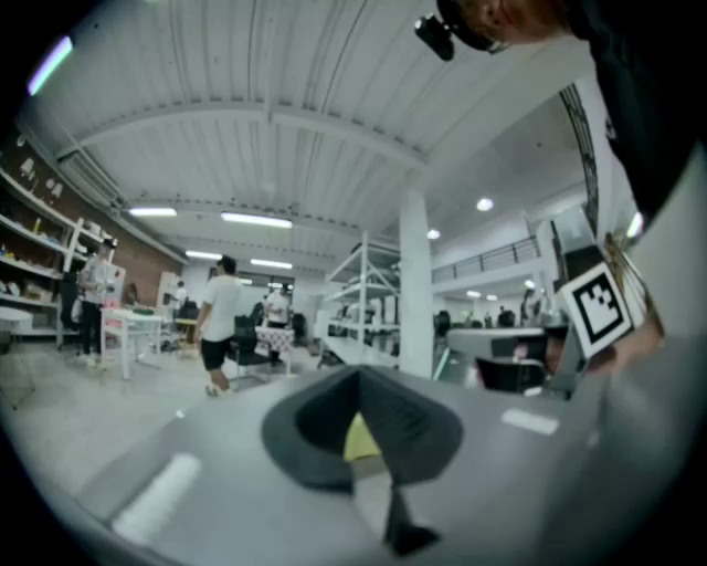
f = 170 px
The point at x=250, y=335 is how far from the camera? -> about 87.9 in
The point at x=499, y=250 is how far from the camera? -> about 214.1 in
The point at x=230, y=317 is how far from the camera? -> about 59.6 in
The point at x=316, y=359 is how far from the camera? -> about 150.6 in
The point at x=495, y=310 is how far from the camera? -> about 289.4 in
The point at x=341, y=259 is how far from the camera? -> about 209.6 in
